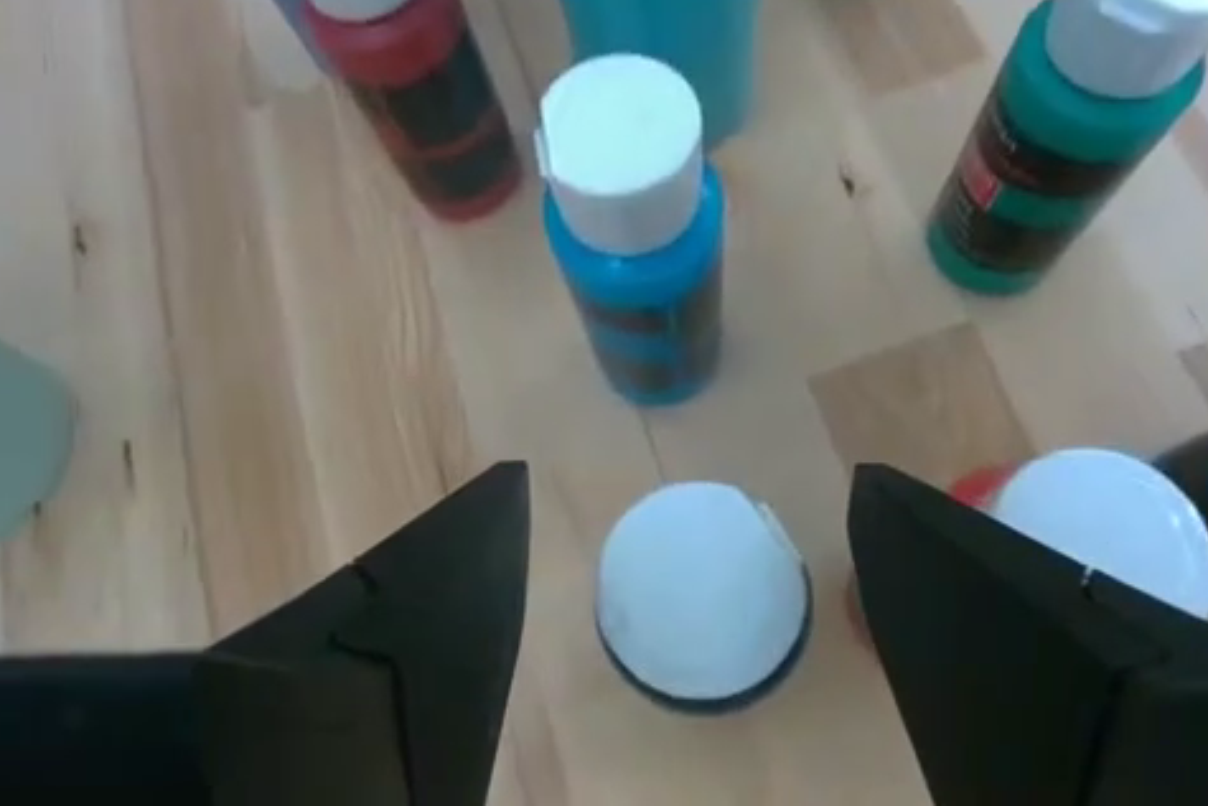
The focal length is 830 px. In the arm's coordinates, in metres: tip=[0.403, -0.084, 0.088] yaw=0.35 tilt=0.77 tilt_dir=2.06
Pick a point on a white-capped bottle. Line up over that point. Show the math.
White-capped bottle: pixel (698, 596)
Going straight down, the gripper lands at: (715, 513)
Gap right in the image ≈ -0.002 m
Gap up in the image ≈ -0.012 m
Image right, in the arm's axes = (cos(yaw), sin(yaw)) = (cos(0.35), sin(0.35)) = (0.939, 0.343)
Image up, in the arm's axes = (-sin(yaw), cos(yaw)) = (-0.343, 0.939)
Move = gap right × image right + gap up × image up = -0.002 × (0.939, 0.343) + (-0.012) × (-0.343, 0.939) = (0.002, -0.012) m
Target = tip + move = (0.403, -0.084) + (0.002, -0.012) = (0.405, -0.096) m
Distance to move = √(0.002² + (-0.012)²) = 0.012 m
Lined up before the move (within 0.02 m)? 0.012 < 0.02, so yes
